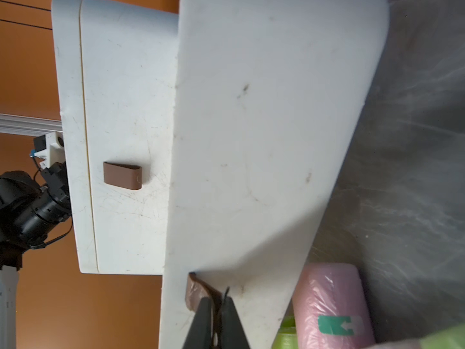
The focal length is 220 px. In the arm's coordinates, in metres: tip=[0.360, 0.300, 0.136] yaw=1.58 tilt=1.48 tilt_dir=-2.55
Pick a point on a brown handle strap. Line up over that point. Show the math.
Brown handle strap: at (193, 291)
Spot straight below the gripper: (448, 313)
Error right in the image ≈ -0.006 m
Error up in the image ≈ 0.007 m
Image right, in the arm's axes = (cos(yaw), sin(yaw)) = (cos(1.58), sin(1.58)) = (-0.009, 1.000)
Image up, in the arm's axes = (-sin(yaw), cos(yaw)) = (-1.000, -0.009)
Move = error right × image right + error up × image up = -0.006 × (-0.009, 1.000) + 0.007 × (-1.000, -0.009) = (-0.007, -0.006) m
Goal = tip + move = (0.360, 0.300) + (-0.007, -0.006) = (0.353, 0.294) m
Length of the move = √((-0.007)² + (-0.006)²) = 0.009 m
Lined up before the move (within 0.02 m)? 0.009 < 0.02, so yes
